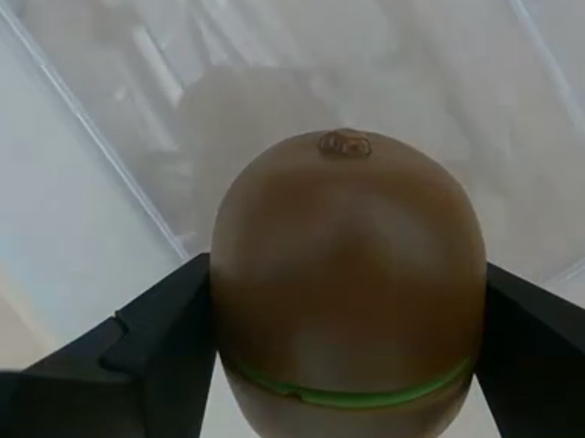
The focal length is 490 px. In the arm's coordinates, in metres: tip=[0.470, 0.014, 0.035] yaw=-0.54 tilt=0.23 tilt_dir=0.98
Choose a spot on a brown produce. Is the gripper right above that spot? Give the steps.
Brown produce: pixel (346, 284)
Spot straight below the gripper: (349, 283)
Gap right in the picture ≈ -0.003 m
Gap up in the picture ≈ 0.010 m
Picture right, in the arm's axes = (cos(yaw), sin(yaw)) = (cos(-0.54), sin(-0.54)) = (0.858, -0.514)
Picture up, in the arm's axes = (-sin(yaw), cos(yaw)) = (0.514, 0.858)
Move = gap right × picture right + gap up × picture up = -0.003 × (0.858, -0.514) + 0.010 × (0.514, 0.858) = (0.003, 0.010) m
New position = tip + move = (0.470, 0.014) + (0.003, 0.010) = (0.473, 0.024) m
Length of the move = √(0.003² + 0.010²) = 0.010 m
Lined up (within 0.02 m)? 0.010 < 0.02, so yes
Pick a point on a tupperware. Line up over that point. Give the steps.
Tupperware: pixel (543, 147)
Spot straight below the gripper: (349, 283)
Gap right in the picture ≈ 0.059 m
Gap up in the picture ≈ 0.030 m
Picture right, in the arm's axes = (cos(yaw), sin(yaw)) = (cos(-0.54), sin(-0.54)) = (0.858, -0.514)
Picture up, in the arm's axes = (-sin(yaw), cos(yaw)) = (0.514, 0.858)
Move = gap right × picture right + gap up × picture up = 0.059 × (0.858, -0.514) + 0.030 × (0.514, 0.858) = (0.066, -0.005) m
New position = tip + move = (0.470, 0.014) + (0.066, -0.005) = (0.536, 0.009) m
Length of the move = √(0.066² + (-0.005)²) = 0.066 m
Lined up before moving (within 0.02 m)? 0.066 ≥ 0.02, so no
